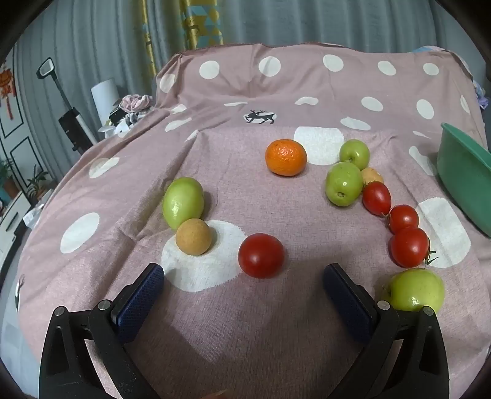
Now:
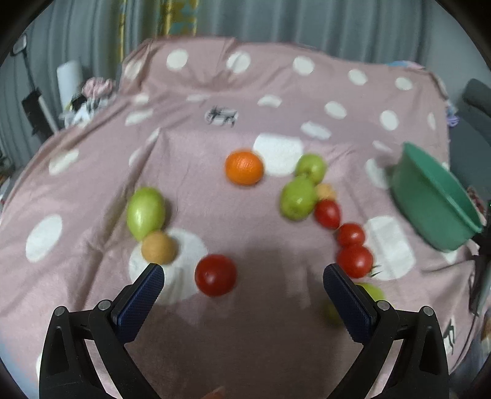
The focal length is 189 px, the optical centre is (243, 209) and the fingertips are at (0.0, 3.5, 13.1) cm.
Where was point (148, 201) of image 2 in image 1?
[184, 190]
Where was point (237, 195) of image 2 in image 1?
[279, 185]
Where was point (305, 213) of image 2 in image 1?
[352, 198]
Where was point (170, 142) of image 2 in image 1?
[209, 140]
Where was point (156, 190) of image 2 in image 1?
[193, 181]
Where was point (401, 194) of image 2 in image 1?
[447, 179]
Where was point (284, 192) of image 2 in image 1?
[328, 177]
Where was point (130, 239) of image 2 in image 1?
[166, 229]
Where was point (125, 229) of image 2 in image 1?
[160, 219]
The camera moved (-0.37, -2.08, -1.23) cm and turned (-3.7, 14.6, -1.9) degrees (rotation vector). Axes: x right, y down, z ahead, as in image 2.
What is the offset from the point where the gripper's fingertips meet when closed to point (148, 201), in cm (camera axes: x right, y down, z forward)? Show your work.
Same point in image 1: (184, 190)
Lens distortion: small
With the camera's turn undone = (184, 190) rotated by (3.7, -14.6, 1.9) degrees = (125, 171)
Disparity in y = 171 - 201 = -30 px
Pixels from centre = 171 - 209 = -38 px
Depth = (focal length × move down - pixels from centre × move ahead) / disparity = (189 × (-2.08) - (-38) × (-1.23)) / (-30) = (-393.12 - 46.74) / (-30) = -439.86 / (-30) = 14.7 cm
Right of the camera ≈ -8.2 cm
Down from the camera ≈ -0.6 cm
Offset = (right, down, depth) - fingertips = (-8.2, -0.6, 14.7) - (0.0, 3.5, 13.1) = (-8.2, -4.1, 1.6) cm
Is that point where the fingertips would close? no
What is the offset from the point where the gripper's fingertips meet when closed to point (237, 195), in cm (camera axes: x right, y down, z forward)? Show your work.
Same point in image 1: (279, 185)
Lens distortion: small
With the camera's turn undone = (279, 185) rotated by (3.7, -14.6, 1.9) degrees = (231, 173)
Disparity in y = 173 - 195 = -22 px
Pixels from centre = 173 - 209 = -36 px
Depth = (focal length × move down - pixels from centre × move ahead) / disparity = (189 × (-2.08) - (-36) × (-1.23)) / (-22) = (-393.12 - 44.28) / (-22) = -437.4 / (-22) = 19.9 cm
Right of the camera = (x - centre x) × depth / focal length = (237 - 243) × 19.9 / 189 = -0.6 cm
Down from the camera = (y - centre y) × depth / focal length = (195 - 209) × 19.9 / 189 = -1.5 cm
Offset = (right, down, depth) - fingertips = (-0.6, -1.5, 19.9) - (0.0, 3.5, 13.1) = (-0.6, -5.0, 6.8) cm
Is that point where the fingertips would close? no
